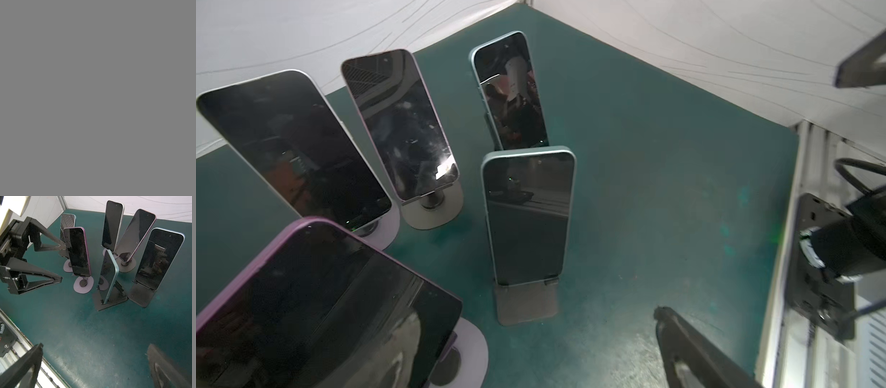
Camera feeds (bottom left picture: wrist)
how far left or right do the fingers have to go to be in line with the purple-edged phone at (78, 251)
left 4.5 cm
How far ahead of your fingertips is the round grey phone stand at (84, 284), counting only the way the gripper faces?
33.3 cm
sideways move needed to align with the round grey phone stand at (84, 284)?
left 3.8 cm
please estimate depth for the purple-edged phone at (78, 251)
32.9 cm
